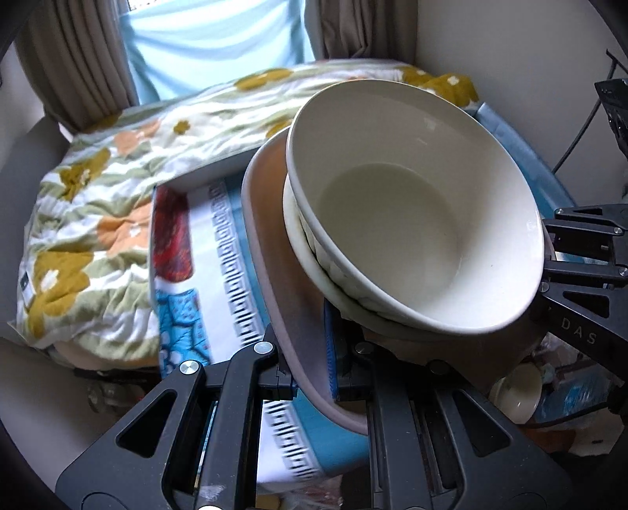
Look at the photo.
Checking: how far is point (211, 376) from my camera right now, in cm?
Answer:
Approximately 6.7 cm.
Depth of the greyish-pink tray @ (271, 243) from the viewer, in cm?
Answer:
Approximately 9.4 cm.
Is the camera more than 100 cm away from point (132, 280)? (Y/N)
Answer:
N.
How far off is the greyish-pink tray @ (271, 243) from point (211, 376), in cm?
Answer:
Approximately 5.5 cm.
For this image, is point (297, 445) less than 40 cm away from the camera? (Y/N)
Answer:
Y.
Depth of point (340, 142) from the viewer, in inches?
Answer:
Approximately 4.2 in.
